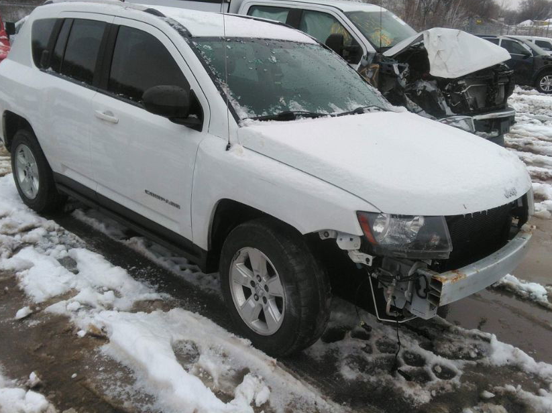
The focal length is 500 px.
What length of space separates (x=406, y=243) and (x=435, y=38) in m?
4.90

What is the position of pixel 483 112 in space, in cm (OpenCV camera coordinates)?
(289, -130, 690)

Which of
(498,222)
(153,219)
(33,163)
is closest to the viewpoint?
(498,222)

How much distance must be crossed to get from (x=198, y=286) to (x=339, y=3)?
5.59 metres

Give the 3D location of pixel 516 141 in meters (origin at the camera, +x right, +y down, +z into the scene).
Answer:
(4.41, -1.20, 9.06)

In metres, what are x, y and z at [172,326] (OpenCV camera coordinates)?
(-0.68, 0.79, 3.33)

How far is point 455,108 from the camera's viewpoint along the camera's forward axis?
6777 mm

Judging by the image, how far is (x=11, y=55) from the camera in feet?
17.0

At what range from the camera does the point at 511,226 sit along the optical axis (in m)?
3.25

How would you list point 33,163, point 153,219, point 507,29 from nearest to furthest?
1. point 153,219
2. point 33,163
3. point 507,29

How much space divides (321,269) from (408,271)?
477 millimetres

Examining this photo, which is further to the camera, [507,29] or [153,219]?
[507,29]

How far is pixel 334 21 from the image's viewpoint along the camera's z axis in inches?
293

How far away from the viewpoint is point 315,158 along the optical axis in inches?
107

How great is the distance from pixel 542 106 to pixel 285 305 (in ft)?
41.4

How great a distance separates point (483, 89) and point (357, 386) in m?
5.69

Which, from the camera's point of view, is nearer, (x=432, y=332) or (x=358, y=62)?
(x=432, y=332)

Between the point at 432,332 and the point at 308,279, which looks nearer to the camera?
the point at 308,279

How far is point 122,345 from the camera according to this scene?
10.2 ft

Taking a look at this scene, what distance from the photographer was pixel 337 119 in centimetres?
341

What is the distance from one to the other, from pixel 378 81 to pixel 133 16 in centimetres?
379

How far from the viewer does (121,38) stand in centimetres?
389

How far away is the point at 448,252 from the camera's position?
2.54m
